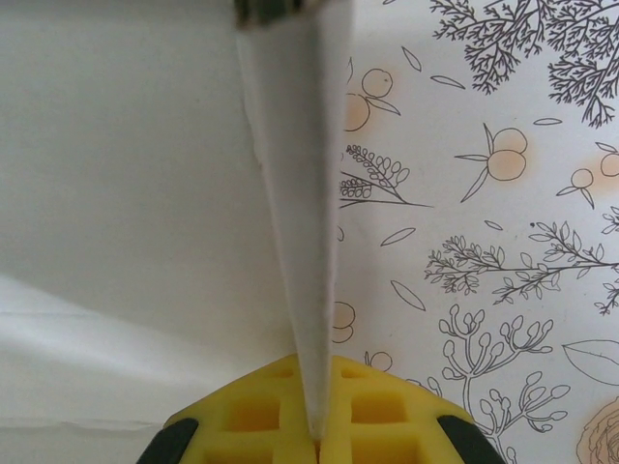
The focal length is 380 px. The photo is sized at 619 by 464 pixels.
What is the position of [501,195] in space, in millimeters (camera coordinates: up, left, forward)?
(11, -55, 110)

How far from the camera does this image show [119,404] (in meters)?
0.122

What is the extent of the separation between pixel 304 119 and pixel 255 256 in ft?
0.137

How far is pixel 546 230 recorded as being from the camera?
0.111 m

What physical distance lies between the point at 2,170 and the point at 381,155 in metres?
0.110

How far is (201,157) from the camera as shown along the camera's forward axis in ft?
0.351

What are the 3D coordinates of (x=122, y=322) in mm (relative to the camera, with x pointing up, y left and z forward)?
(-28, 59, 117)

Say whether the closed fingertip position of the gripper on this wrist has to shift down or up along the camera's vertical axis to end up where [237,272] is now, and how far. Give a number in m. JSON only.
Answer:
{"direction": "up", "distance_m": 0.024}

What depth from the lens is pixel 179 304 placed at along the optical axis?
0.116 meters

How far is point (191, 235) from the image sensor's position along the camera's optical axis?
4.39 inches

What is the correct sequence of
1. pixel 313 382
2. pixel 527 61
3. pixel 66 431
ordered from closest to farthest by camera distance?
pixel 313 382
pixel 527 61
pixel 66 431

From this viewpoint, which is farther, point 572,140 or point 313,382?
point 572,140

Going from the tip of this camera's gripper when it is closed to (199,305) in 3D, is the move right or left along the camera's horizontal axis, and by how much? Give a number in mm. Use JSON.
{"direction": "left", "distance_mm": 36}

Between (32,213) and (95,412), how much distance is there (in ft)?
0.221

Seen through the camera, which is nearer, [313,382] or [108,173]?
[313,382]

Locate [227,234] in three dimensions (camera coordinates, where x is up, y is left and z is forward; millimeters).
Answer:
(-1, 25, 111)

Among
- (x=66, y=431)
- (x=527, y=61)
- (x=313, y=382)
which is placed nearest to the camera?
(x=313, y=382)

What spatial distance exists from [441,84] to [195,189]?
7.6 centimetres

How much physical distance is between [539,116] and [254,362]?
4.37 inches

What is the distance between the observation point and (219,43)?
101mm

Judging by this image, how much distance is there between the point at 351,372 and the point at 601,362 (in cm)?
9.1

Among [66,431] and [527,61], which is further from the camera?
[66,431]

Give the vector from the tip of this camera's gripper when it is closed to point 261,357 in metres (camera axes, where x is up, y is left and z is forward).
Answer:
(-0.004, 0.017, 0.025)

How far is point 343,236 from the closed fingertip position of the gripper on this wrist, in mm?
40

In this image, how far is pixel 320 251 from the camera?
11.1 cm

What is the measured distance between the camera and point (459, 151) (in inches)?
4.25

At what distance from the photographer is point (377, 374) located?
0.078 m
